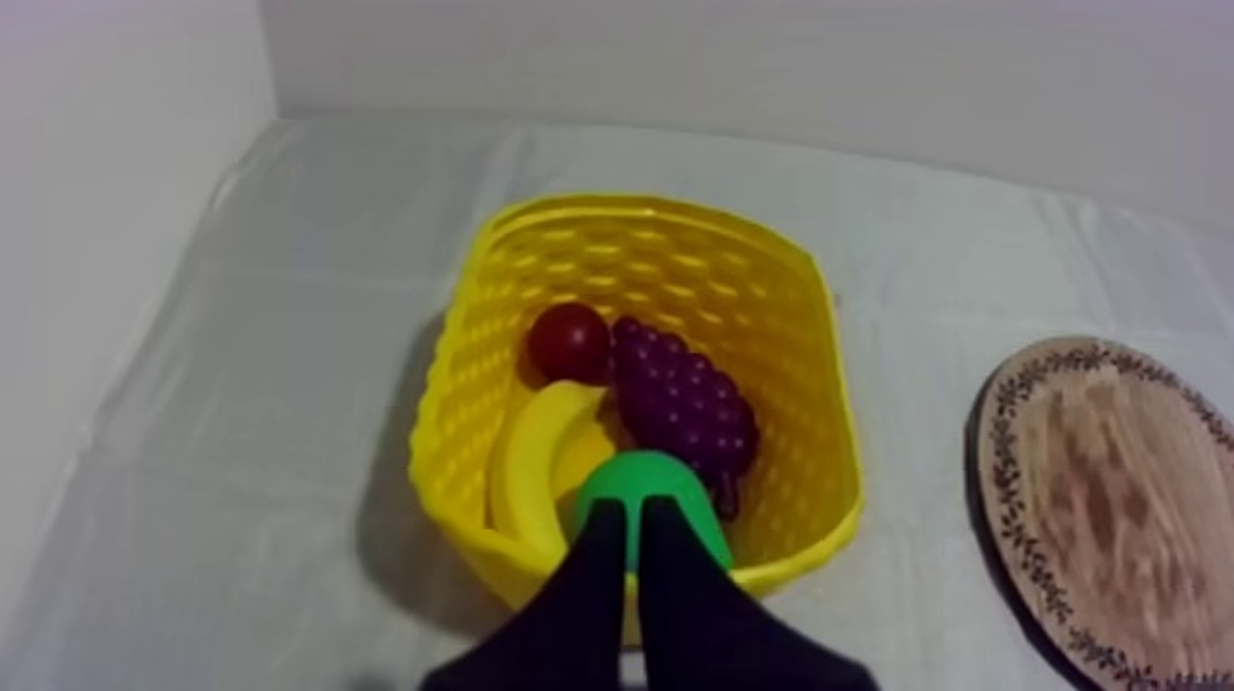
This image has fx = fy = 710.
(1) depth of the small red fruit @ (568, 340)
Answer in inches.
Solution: Around 16.5 inches.
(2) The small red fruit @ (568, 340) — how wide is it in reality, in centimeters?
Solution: Best guess: 5.1 centimeters.
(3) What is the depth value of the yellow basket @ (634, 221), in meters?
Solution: The yellow basket @ (634, 221) sits about 0.411 meters away.
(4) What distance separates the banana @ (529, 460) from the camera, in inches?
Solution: It's about 14.5 inches away.
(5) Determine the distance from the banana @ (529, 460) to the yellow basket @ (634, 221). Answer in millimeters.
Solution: Best guess: 150 millimeters.
